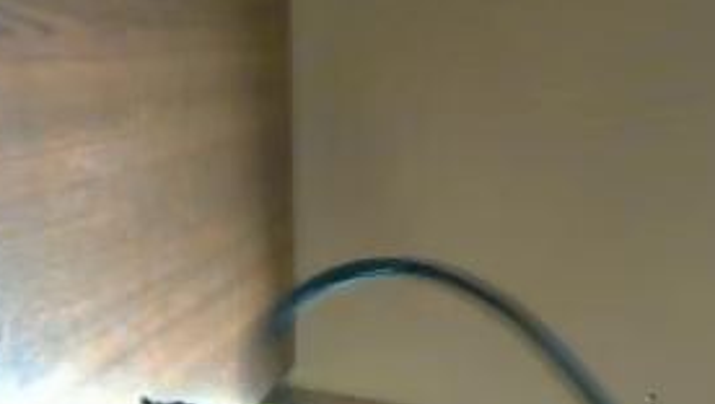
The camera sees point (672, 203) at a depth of 75.8 centimetres.
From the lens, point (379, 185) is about 87.8 centimetres away.
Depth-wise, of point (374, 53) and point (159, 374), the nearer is point (159, 374).
